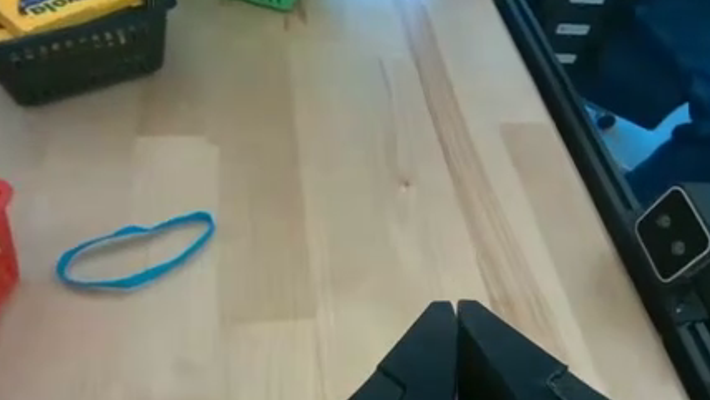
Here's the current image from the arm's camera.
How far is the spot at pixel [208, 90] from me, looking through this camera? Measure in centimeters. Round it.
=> Looking through the camera, the spot at pixel [208, 90] is about 37 centimetres away.
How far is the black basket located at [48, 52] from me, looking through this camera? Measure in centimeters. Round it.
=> Looking through the camera, the black basket located at [48, 52] is about 32 centimetres away.
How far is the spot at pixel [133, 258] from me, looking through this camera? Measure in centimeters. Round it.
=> Looking through the camera, the spot at pixel [133, 258] is about 28 centimetres away.
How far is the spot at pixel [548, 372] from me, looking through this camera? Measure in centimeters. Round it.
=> Looking through the camera, the spot at pixel [548, 372] is about 7 centimetres away.
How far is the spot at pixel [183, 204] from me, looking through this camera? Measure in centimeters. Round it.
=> Looking through the camera, the spot at pixel [183, 204] is about 31 centimetres away.
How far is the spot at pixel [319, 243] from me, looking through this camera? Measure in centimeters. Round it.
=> Looking through the camera, the spot at pixel [319, 243] is about 30 centimetres away.
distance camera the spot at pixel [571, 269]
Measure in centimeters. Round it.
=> The depth of the spot at pixel [571, 269] is 30 centimetres.
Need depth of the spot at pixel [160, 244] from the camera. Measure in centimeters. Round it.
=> Measured from the camera, the spot at pixel [160, 244] is 29 centimetres away.
